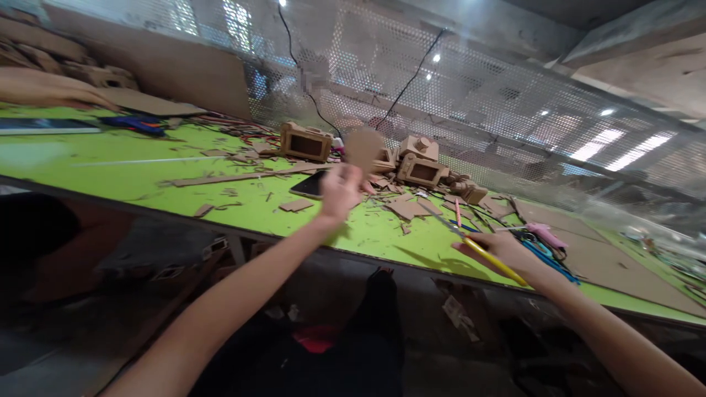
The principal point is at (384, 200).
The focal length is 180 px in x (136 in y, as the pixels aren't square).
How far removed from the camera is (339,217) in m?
0.236

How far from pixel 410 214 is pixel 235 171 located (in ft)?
1.401

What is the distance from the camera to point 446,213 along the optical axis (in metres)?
0.512

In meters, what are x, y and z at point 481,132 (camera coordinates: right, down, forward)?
(0.378, -0.353, 0.685)

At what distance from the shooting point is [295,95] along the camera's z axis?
113.0 cm

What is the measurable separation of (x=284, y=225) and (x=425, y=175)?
18.59 inches

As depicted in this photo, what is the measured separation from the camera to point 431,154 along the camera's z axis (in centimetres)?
65.5

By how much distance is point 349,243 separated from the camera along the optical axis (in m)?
0.296

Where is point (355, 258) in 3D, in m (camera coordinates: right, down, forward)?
(-0.046, 0.126, 0.288)

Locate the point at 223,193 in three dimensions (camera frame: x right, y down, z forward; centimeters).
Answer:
(-30.2, -1.7, 33.1)

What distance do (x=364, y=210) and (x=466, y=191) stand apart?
0.420 m

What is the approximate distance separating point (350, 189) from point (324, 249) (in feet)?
0.474

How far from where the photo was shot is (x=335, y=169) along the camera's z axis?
0.258 meters

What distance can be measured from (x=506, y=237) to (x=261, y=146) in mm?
713

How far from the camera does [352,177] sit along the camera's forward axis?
25.8 cm

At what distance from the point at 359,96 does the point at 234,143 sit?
46.3 centimetres

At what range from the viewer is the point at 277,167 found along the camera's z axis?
47.5 centimetres

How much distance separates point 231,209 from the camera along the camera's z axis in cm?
30.1
